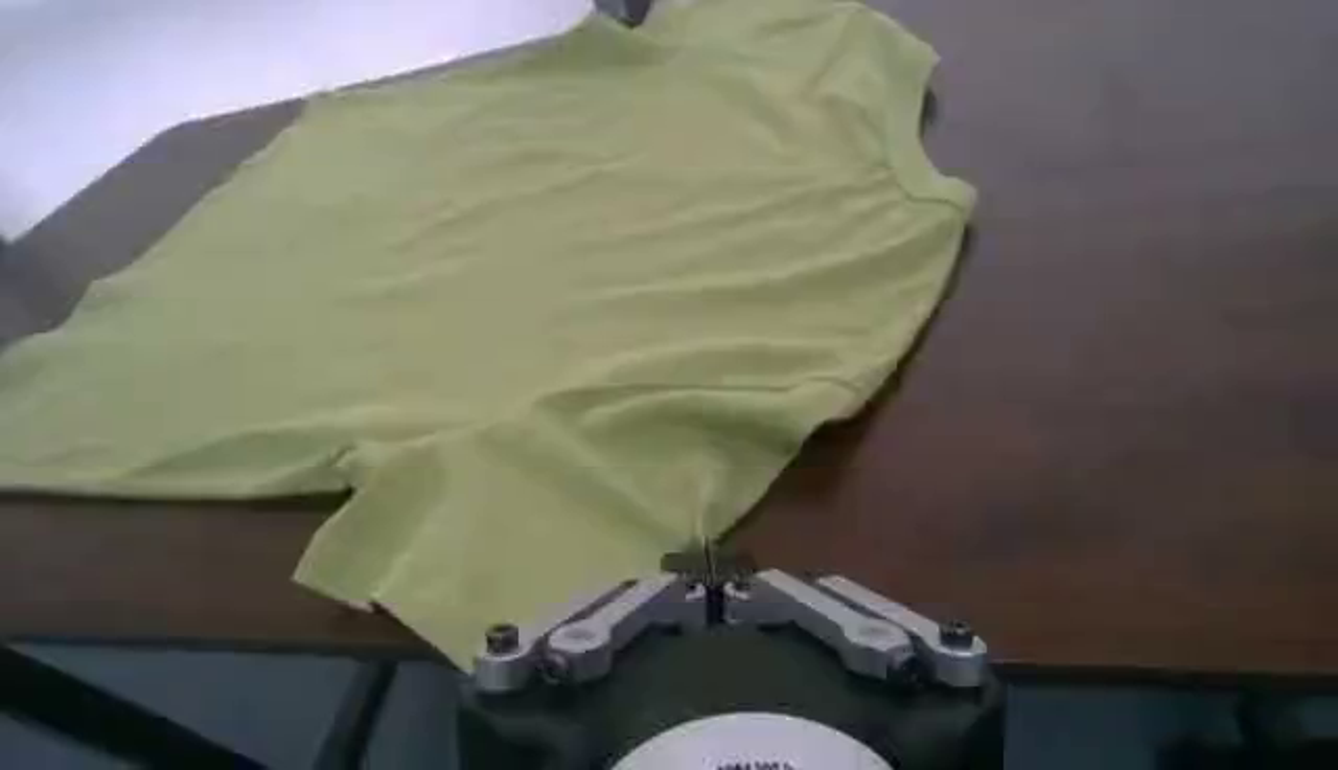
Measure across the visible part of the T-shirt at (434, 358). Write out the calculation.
Physical size ≈ 44.8 cm
Endpoints: (157, 497), (918, 116)
Size in the image = √((918 - 157)² + (497 - 116)²) = 851 px
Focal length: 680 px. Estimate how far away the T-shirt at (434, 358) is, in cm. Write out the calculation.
Distance = focal length · physical size / size in the image = 680 · 44.8 / 851 = 35.8 cm
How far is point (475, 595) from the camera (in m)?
0.235
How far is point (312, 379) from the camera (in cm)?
36.2
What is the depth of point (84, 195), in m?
0.742
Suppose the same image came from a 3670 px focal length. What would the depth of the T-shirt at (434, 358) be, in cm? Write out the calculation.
Distance = focal length · physical size / size in the image = 3670 · 44.8 / 851 = 193.2 cm
